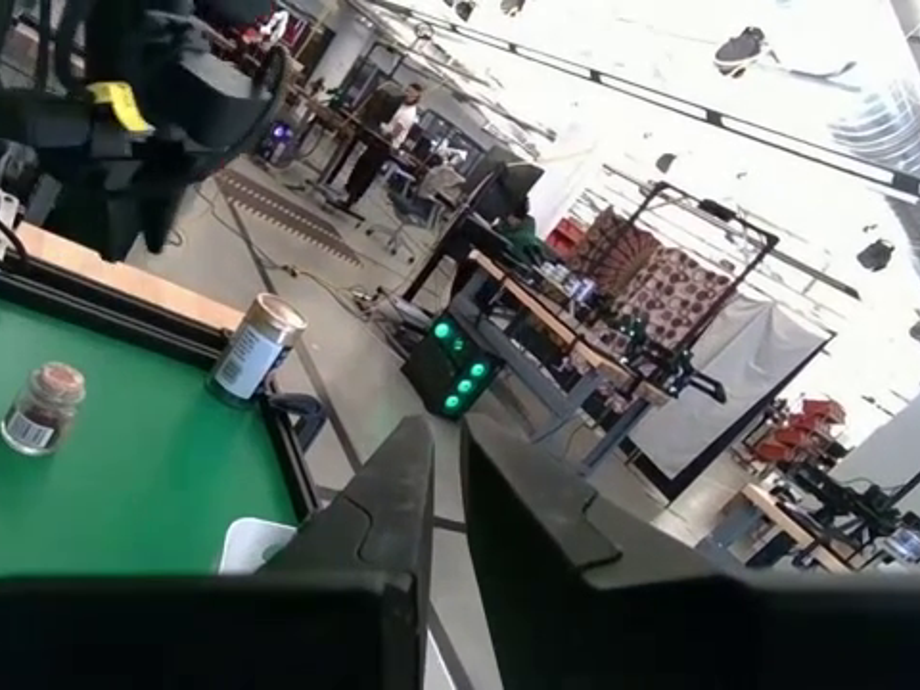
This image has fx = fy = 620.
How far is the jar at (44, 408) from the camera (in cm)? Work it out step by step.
Physical span ≈ 6.9 cm
Edges: (19, 451), (70, 365)
Span in pixels = sqrt((70 - 19)^2 + (451 - 365)^2) = 100 px
Distance from the camera = focal length * physical span / span in pixels = 620 * 6.9 / 100 = 42.8 cm
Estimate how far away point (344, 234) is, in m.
5.329
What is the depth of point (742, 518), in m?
2.908
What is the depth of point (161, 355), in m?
0.657
